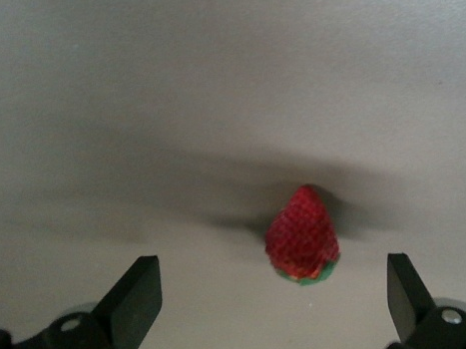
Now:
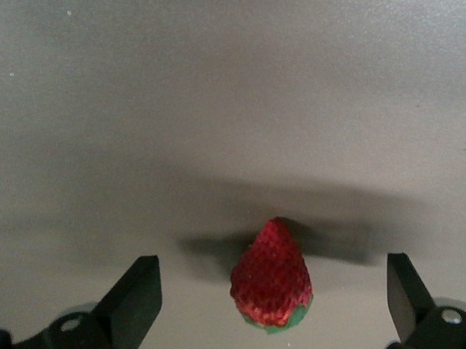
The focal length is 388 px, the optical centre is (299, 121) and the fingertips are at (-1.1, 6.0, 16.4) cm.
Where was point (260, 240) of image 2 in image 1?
[293, 203]
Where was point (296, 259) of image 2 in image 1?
[326, 220]
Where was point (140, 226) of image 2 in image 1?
[168, 202]
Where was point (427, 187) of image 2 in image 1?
[432, 169]
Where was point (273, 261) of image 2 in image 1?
[306, 220]
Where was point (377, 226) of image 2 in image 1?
[384, 206]
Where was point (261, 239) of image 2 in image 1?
[294, 202]
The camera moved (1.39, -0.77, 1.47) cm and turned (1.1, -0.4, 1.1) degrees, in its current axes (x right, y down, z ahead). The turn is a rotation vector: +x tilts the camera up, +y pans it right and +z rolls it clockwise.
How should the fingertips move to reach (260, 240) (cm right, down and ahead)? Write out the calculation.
Match in image 1: (293, 203)
Lens distortion: small
Without the rotation = (293, 203) rotated by (-1.1, 0.4, -1.1) degrees = (297, 211)
Disparity in x = 297 - 260 = 37 px
Pixels from centre = 297 - 299 = -2 px
Depth = (focal length · move right - pixels from centre · move ahead) / disparity = (388 · 1.39 - (-2) · 1.47) / 37 = (539.32 - (-2.94)) / 37 = 542.26 / 37 = 14.7 cm
Right of the camera = (x - centre x) · depth / focal length = (260 - 299) · 14.7 / 388 = -1.5 cm
Down from the camera = (y - centre y) · depth / focal length = (240 - 121) · 14.7 / 388 = 4.5 cm
From the fingertips = (right, down, depth) - fingertips = (-1.5, 4.5, 14.7) - (-1.1, 6.0, 16.4) = (-0.4, -1.5, -1.7) cm
Is that point where the fingertips would close? maybe
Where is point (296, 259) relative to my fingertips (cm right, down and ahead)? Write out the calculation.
Match in image 1: (326, 220)
Lens distortion: small
Without the rotation = (326, 220) rotated by (-1.1, 0.4, -1.1) degrees = (331, 227)
Disparity in x = 331 - 296 = 35 px
Pixels from centre = 331 - 299 = 32 px
Depth = (focal length · move right - pixels from centre · move ahead) / disparity = (388 · 1.39 - 32 · 1.47) / 35 = (539.32 - 47.04) / 35 = 492.28 / 35 = 14.1 cm
Right of the camera = (x - centre x) · depth / focal length = (296 - 299) · 14.1 / 388 = -0.1 cm
Down from the camera = (y - centre y) · depth / focal length = (259 - 121) · 14.1 / 388 = 5.0 cm
From the fingertips = (right, down, depth) - fingertips = (-0.1, 5.0, 14.1) - (-1.1, 6.0, 16.4) = (1.0, -1.0, -2.3) cm
Is that point where the fingertips would close? maybe
